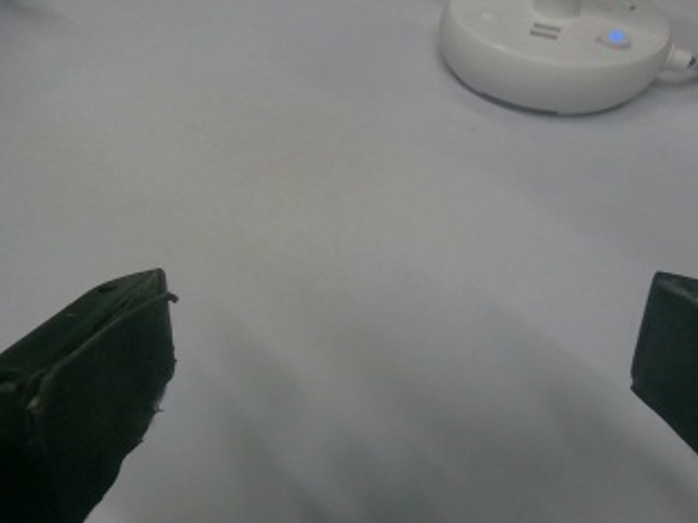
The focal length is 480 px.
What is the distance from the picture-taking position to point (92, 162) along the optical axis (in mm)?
217

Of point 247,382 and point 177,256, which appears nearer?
point 247,382

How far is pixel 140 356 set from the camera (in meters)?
0.075

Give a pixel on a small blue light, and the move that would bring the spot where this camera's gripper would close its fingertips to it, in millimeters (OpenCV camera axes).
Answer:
(614,35), offset (119, -116, 116)

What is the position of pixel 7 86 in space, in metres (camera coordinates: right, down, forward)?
(-0.184, -0.095, 0.255)

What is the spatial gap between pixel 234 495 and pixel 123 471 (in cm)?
3.3

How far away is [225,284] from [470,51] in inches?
6.64

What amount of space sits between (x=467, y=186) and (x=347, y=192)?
0.053m

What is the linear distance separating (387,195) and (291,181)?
0.043 metres

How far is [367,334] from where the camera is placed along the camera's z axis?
0.162 metres

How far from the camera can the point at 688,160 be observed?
8.64 inches

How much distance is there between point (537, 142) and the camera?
0.744 ft

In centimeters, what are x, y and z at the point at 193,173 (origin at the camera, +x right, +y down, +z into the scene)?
(-7.0, -3.9, 21.2)

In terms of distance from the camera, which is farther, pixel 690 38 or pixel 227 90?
pixel 690 38

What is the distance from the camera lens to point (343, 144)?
22.5 centimetres

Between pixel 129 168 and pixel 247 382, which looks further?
pixel 129 168

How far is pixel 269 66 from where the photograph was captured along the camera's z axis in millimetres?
268

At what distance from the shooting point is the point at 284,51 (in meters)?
0.278
